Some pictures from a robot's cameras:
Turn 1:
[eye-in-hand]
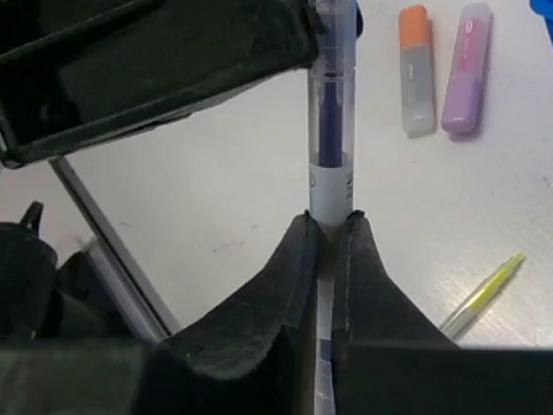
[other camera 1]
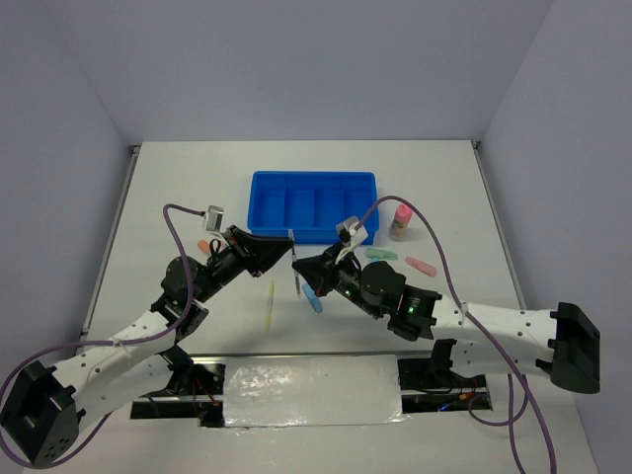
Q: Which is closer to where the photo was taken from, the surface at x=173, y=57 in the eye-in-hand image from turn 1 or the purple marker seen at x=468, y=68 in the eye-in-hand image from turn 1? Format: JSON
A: {"result": "surface at x=173, y=57 in the eye-in-hand image from turn 1"}
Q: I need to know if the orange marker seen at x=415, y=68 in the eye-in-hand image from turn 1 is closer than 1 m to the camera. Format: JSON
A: {"result": true}
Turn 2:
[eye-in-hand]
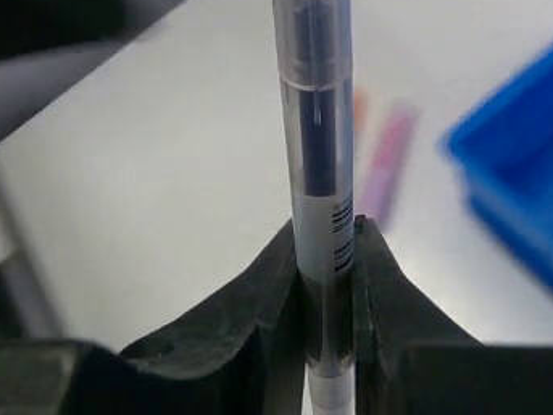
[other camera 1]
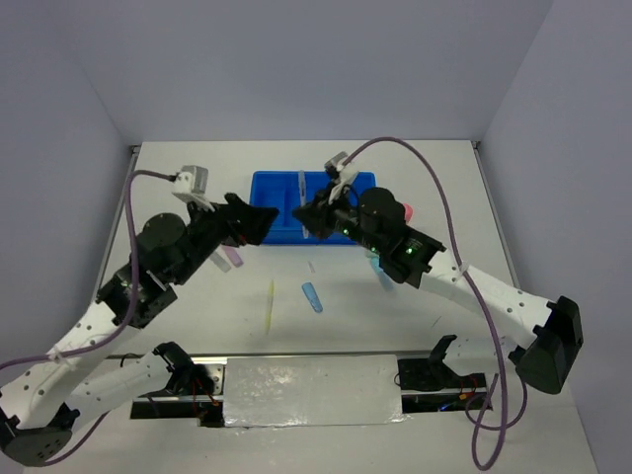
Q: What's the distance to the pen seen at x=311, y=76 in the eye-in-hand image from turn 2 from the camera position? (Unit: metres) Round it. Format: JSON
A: {"result_m": 0.09}
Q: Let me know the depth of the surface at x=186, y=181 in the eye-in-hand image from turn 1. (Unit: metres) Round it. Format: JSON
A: {"result_m": 0.56}
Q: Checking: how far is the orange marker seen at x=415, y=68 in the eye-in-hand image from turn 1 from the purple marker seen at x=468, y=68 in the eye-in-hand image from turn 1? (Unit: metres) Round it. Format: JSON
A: {"result_m": 0.04}
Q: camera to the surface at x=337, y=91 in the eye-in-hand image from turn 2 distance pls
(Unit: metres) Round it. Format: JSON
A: {"result_m": 0.09}
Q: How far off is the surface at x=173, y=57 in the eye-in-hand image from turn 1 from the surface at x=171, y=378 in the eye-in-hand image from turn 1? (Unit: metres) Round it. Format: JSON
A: {"result_m": 0.10}
